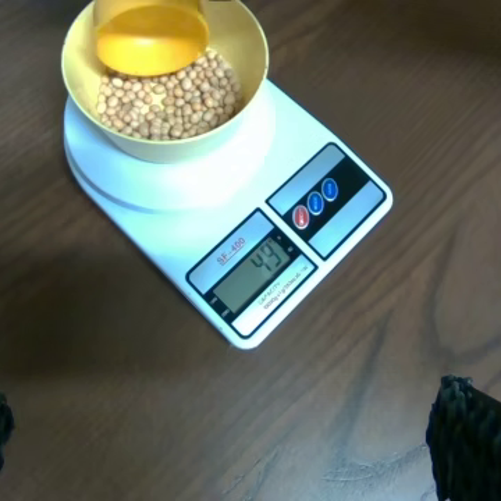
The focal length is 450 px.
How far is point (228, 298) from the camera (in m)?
0.279
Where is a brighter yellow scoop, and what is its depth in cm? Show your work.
Location: (150, 29)
Endpoints: (96, 38), (208, 38)
Size in the image = 208 − 96 = 112 px
Real size ≈ 6.5 cm
Distance = focal length × real size / size in the image = 450 × 6.5 / 112 = 26.1 cm
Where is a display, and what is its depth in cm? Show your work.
Location: (267, 259)
Endpoints: (223, 303), (280, 245)
Size in the image = √((280 − 223)² + (303 − 245)²) = 81 px
Real size ≈ 5.2 cm
Distance = focal length × real size / size in the image = 450 × 5.2 / 81 = 28.9 cm
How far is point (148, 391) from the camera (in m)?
0.277
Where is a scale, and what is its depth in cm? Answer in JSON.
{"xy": [245, 217], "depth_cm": 29.3}
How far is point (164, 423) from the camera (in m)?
0.271
